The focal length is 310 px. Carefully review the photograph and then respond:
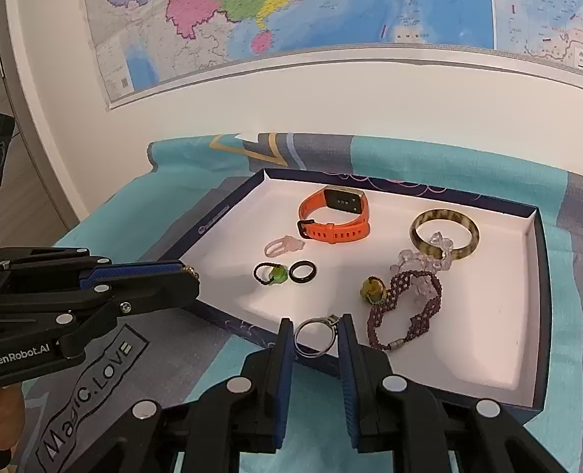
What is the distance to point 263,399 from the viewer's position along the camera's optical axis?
7.5 centimetres

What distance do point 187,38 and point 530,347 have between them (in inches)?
21.95

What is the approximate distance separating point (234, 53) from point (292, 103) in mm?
117

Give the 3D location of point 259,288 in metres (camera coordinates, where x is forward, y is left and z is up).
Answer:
(0.246, 0.026, -0.042)

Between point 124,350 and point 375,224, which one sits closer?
point 124,350

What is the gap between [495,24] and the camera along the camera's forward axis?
0.635 feet

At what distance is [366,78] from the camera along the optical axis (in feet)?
1.012

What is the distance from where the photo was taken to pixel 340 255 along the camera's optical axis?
0.255 metres

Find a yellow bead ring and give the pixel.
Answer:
(373, 290)

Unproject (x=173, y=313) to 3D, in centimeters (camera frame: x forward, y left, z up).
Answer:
(24.5, 10.2, -6.5)

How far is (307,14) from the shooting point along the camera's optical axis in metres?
0.290

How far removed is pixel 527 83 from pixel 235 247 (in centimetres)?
34.0

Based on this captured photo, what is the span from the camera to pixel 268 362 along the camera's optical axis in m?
0.091

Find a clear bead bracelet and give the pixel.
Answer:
(444, 263)

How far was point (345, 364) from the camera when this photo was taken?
9.0 centimetres

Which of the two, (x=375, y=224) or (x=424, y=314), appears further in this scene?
(x=375, y=224)

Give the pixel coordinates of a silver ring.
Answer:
(313,338)

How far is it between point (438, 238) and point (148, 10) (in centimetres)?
57.0

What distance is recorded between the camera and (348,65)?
12.17 inches

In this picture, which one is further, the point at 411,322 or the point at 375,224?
the point at 375,224
